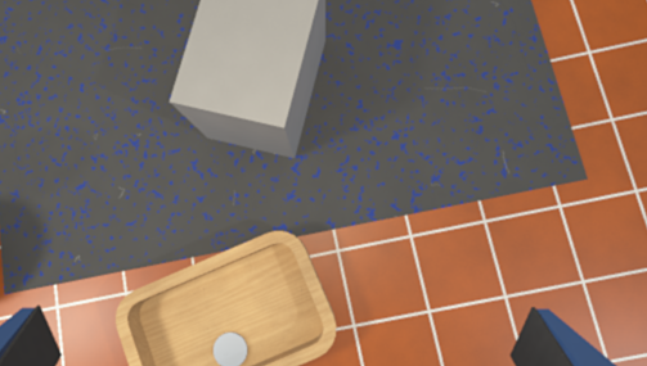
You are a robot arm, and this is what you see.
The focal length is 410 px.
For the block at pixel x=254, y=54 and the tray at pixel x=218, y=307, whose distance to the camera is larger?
The tray.
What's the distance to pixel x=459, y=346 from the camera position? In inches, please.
Around 10.4 inches.
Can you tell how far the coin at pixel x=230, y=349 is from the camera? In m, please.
I'd say 0.258 metres.
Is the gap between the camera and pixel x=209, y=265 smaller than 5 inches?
no
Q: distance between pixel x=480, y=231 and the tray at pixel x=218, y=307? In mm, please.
It comes to 180 millimetres.
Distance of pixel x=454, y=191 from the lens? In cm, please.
About 28.0 centimetres from the camera.
